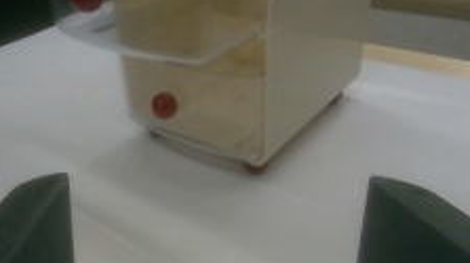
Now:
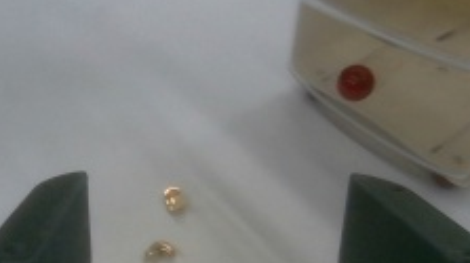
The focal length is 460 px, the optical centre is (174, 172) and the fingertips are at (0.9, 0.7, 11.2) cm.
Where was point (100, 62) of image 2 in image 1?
out of view
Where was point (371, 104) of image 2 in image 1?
[184, 122]
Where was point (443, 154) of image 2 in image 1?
[245, 148]
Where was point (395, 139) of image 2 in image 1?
[208, 144]
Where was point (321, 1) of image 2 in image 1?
[131, 49]
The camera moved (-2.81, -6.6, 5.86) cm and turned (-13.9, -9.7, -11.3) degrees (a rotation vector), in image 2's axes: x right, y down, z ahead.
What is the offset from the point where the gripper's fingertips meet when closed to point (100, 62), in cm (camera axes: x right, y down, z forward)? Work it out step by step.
Same point in image 1: out of view, so can't triangulate
Depth ≈ 33.4 cm
Right of the camera = (x − centre x) × depth / focal length = (100 − 174) × 33.4 / 460 = -5.4 cm
Down from the camera = (y − centre y) × depth / focal length = (62 − 172) × 33.4 / 460 = -8.0 cm
From the fingertips = (right, down, depth) − fingertips = (-5.4, -8.0, 33.4) − (0.9, 0.7, 11.2) = (-6.3, -8.7, 22.2) cm
Between the fingers? no
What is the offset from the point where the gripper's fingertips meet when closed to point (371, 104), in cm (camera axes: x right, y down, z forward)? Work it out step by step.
Same point in image 1: (184, 122)
Lens distortion: small
With the camera's turn undone = (184, 122) rotated by (13.9, 9.7, 11.3) degrees = (288, 13)
Shift in y = 13 − 104 = -91 px
Pixels from centre = 13 − 172 = -159 px
Depth = (focal length × move down − pixels from centre × move ahead) / shift = (460 × (-6.6) − (-159) × 5.86) / (-91) = (-3036 − (-931.74)) / (-91) = -2104.26 / (-91) = 23.1 cm
Right of the camera = (x − centre x) × depth / focal length = (371 − 174) × 23.1 / 460 = 9.9 cm
Down from the camera = (y − centre y) × depth / focal length = (104 − 172) × 23.1 / 460 = -3.4 cm
From the fingertips = (right, down, depth) − fingertips = (9.9, -3.4, 23.1) − (0.9, 0.7, 11.2) = (9.0, -4.1, 11.9) cm
Between the fingers? no
